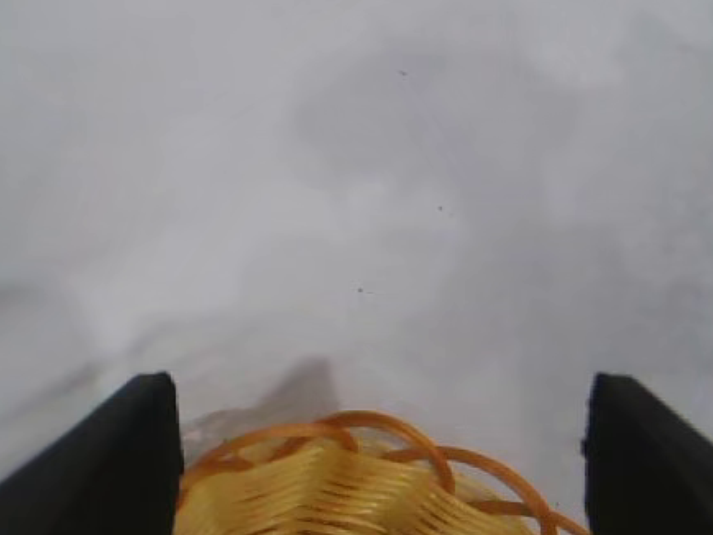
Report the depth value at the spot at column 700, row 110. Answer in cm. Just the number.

30.9

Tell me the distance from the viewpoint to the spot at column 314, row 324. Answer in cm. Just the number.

25.5

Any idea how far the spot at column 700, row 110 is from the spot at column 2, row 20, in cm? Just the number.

23.6

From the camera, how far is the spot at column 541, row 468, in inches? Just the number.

10.4

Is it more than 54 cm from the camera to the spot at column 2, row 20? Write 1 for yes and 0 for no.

0

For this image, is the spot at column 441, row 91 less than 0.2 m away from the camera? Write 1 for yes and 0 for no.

0

